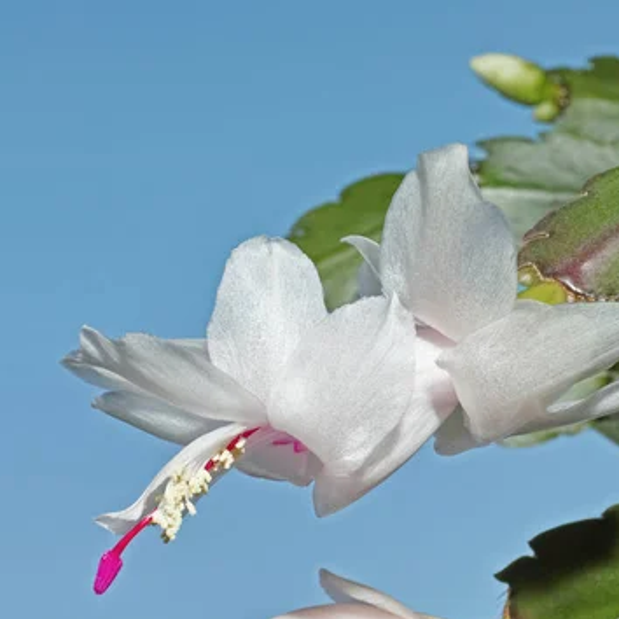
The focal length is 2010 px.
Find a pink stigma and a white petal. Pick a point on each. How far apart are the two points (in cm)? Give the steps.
Pink stigma: at (116, 551), depth ~ 25.7 cm
White petal: at (542, 357), depth ~ 24.5 cm
Difference in the image plane ~ 6.0 cm
Depth difference = 25.7 - 24.5 = 1.2 cm
Distance = sqrt(difference in the image plane**2 + depth difference**2) = sqrt(6.0**2 + 1.2**2) = 6.1 cm
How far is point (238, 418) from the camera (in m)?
0.255
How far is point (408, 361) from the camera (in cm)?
24.6
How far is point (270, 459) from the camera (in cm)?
26.3
